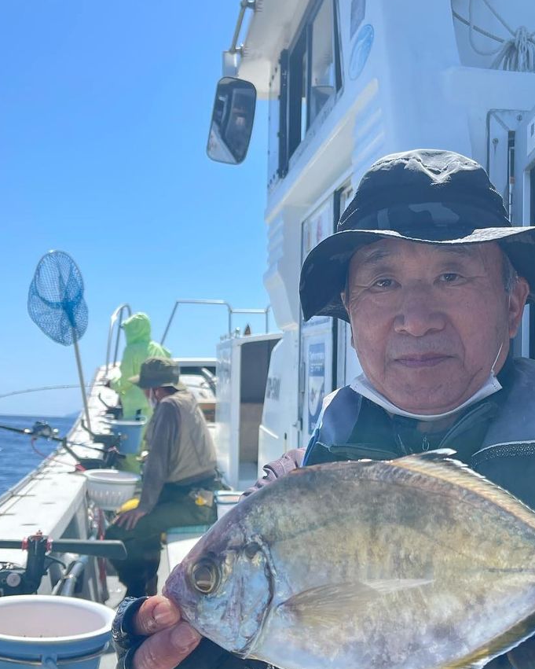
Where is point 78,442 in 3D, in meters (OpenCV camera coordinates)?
(-2.43, 1.41, 10.15)

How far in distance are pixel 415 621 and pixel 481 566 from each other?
13cm

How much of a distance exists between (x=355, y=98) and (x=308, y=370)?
2.27 metres

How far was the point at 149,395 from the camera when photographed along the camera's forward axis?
6.07 metres

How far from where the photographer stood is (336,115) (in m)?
4.60

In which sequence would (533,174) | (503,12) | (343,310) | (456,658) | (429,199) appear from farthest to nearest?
(503,12) → (533,174) → (343,310) → (429,199) → (456,658)

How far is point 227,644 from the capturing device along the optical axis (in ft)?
3.94

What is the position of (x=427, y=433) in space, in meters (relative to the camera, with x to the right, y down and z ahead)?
(0.35, 0.21, 1.62)

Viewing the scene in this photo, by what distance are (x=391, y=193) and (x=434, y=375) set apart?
416 mm

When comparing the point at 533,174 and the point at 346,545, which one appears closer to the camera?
the point at 346,545

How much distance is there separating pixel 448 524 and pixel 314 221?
530 cm

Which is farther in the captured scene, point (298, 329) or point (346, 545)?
point (298, 329)

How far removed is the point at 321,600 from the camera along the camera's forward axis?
1149 mm

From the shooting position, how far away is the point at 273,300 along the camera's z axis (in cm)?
733

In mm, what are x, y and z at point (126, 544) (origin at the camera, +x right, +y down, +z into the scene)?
(-1021, 1538, 5685)

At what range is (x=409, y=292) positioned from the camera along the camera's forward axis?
1612mm

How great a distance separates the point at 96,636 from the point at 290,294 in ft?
14.6

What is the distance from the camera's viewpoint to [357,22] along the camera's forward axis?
13.5 ft

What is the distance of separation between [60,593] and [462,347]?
3582 millimetres

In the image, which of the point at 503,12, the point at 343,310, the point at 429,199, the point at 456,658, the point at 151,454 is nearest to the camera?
the point at 456,658

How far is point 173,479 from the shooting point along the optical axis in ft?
18.3

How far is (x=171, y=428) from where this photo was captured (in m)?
5.51

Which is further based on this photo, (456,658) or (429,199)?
(429,199)
